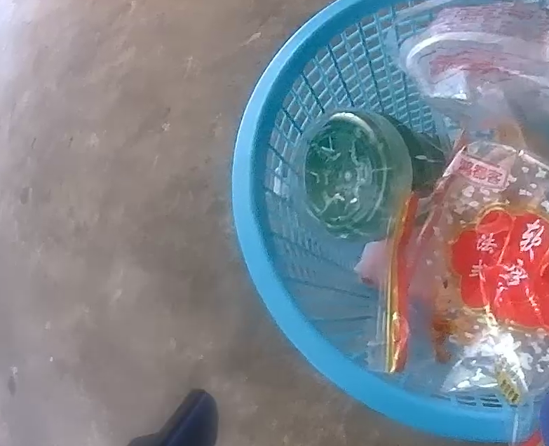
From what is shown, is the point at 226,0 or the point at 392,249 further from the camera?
the point at 226,0

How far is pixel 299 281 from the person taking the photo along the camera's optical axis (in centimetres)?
20.3

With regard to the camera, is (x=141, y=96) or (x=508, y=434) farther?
(x=141, y=96)

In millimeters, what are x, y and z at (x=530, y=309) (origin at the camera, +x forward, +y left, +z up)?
(161, -111, -36)

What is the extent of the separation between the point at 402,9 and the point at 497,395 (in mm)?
227

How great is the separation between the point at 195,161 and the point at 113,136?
0.151m

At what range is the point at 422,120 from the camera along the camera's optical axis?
11.41 inches

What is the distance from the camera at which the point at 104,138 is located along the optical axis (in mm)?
563

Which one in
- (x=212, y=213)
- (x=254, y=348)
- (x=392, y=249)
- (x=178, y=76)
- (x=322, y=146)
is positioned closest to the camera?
(x=392, y=249)

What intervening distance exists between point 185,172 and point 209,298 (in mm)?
152

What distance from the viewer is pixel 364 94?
282 millimetres

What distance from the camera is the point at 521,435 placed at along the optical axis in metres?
0.131

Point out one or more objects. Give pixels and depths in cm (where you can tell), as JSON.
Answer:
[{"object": "blue plastic basket", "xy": [266, 260], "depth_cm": 19.3}, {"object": "red flower", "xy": [519, 267], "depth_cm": 17.5}, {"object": "green glass bottle", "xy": [354, 172]}]

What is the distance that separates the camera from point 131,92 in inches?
22.45

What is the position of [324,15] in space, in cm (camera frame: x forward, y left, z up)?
(22.8, -2.3, 12.0)

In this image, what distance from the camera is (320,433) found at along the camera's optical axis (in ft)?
1.227

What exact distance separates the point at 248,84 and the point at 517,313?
425 millimetres

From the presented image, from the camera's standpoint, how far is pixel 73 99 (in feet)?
2.014
